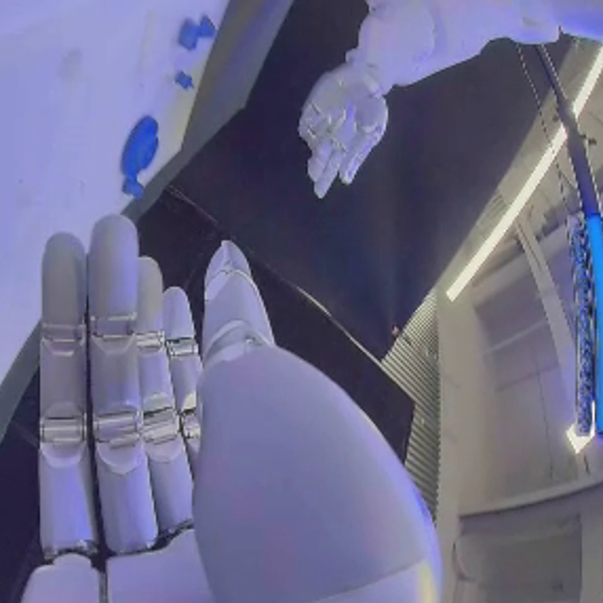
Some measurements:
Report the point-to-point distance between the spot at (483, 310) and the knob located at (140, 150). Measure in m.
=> 3.30 m
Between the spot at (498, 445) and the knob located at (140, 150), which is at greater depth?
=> the spot at (498, 445)
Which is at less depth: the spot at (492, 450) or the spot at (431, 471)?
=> the spot at (431, 471)
